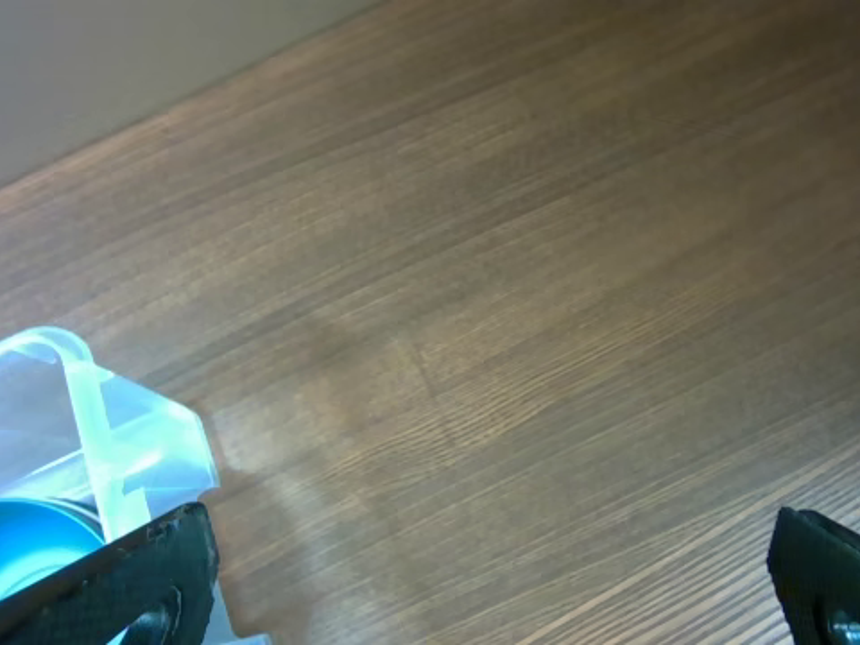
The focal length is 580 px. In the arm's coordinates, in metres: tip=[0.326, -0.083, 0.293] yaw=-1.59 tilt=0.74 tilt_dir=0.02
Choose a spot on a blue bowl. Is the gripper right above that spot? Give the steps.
Blue bowl: at (13, 540)
Where the gripper would land: (523, 513)
Error right in the image ≈ -0.310 m
Error up in the image ≈ -0.020 m
Image right, in the arm's axes = (cos(yaw), sin(yaw)) = (cos(-1.59), sin(-1.59)) = (-0.019, -1.000)
Image up, in the arm's axes = (-sin(yaw), cos(yaw)) = (1.000, -0.019)
Move = error right × image right + error up × image up = -0.310 × (-0.019, -1.000) + (-0.020) × (1.000, -0.019) = (-0.014, 0.310) m
New position = tip + move = (0.326, -0.083) + (-0.014, 0.310) = (0.312, 0.227) m
Distance to move = √((-0.014)² + 0.310²) = 0.310 m
Lined up (within 0.02 m)? 0.310 ≥ 0.02, so no
